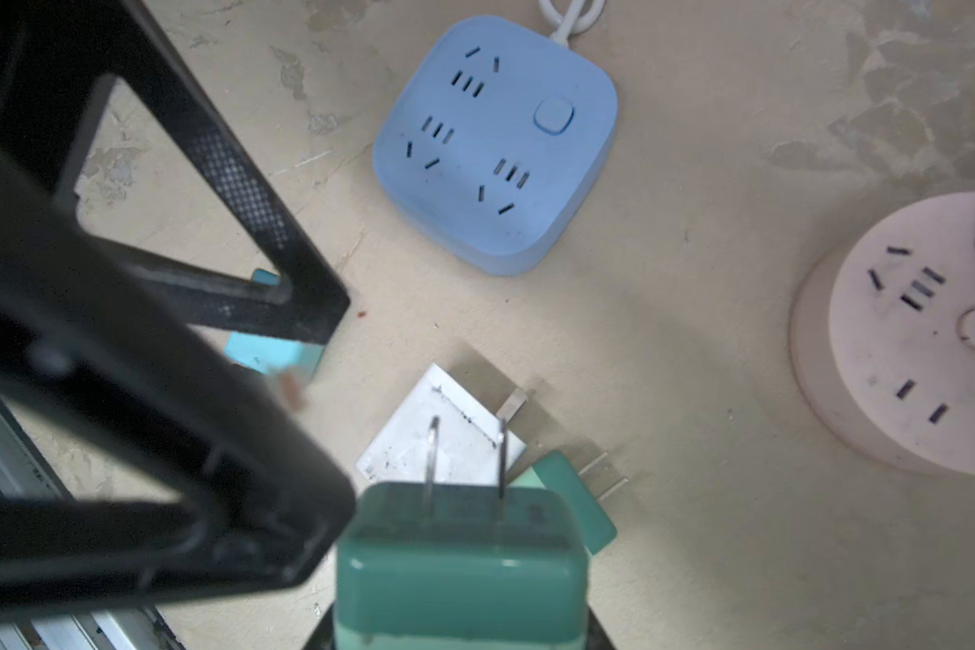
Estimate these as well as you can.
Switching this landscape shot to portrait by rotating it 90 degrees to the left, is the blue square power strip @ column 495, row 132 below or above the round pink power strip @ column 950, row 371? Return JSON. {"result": "below"}
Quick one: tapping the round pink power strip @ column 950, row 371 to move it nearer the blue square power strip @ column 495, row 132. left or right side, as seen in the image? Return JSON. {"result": "right"}
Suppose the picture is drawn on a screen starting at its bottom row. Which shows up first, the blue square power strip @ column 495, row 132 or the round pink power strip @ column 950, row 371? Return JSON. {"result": "the round pink power strip"}
